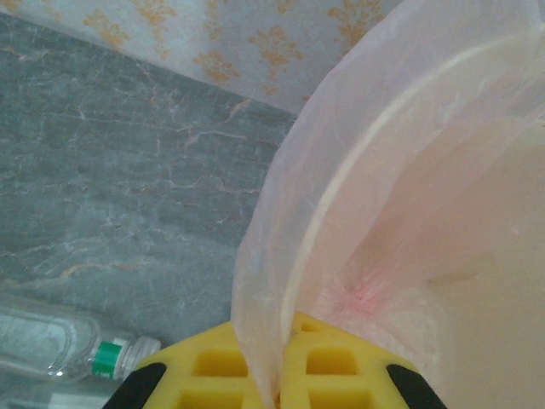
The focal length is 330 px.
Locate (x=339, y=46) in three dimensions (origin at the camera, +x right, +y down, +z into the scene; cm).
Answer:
(6.2, -15.1, 32.1)

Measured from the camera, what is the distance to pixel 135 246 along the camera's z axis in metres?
0.366

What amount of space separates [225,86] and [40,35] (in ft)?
0.835

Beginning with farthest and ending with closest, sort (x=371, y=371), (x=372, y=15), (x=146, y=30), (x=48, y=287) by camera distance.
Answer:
1. (x=146, y=30)
2. (x=48, y=287)
3. (x=372, y=15)
4. (x=371, y=371)

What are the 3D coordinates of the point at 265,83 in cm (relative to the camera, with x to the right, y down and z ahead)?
(-1.3, -14.4, 40.6)

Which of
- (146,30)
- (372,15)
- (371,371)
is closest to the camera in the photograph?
(371,371)

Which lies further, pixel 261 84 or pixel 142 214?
pixel 261 84

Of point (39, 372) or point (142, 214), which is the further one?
point (142, 214)

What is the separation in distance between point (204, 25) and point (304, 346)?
365 mm

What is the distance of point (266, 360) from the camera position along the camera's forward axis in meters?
0.065

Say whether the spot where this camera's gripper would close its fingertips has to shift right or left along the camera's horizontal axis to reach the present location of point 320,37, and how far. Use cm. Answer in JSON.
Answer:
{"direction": "right", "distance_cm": 4.2}

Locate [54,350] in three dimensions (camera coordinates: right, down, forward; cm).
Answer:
(-19.1, 12.8, 28.3)

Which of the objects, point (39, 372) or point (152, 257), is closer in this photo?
point (39, 372)

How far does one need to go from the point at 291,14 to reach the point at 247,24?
0.167ft

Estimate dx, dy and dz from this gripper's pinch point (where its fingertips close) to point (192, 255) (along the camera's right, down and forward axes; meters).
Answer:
(-0.093, 0.024, 0.276)

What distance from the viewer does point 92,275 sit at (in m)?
0.352

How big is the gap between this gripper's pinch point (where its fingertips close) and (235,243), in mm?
289

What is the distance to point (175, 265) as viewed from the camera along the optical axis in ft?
1.194

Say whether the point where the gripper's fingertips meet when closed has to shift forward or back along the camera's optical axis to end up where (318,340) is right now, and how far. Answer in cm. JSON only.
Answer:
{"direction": "back", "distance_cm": 2.1}

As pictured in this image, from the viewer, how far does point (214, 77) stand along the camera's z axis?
426 millimetres

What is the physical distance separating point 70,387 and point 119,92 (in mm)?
330

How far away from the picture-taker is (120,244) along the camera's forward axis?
0.365 metres

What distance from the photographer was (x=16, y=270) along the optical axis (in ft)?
1.133

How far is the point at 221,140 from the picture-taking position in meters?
0.416

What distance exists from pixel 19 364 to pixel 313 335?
325mm

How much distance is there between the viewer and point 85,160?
39.0 cm

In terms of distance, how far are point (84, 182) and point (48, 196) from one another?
0.131 feet
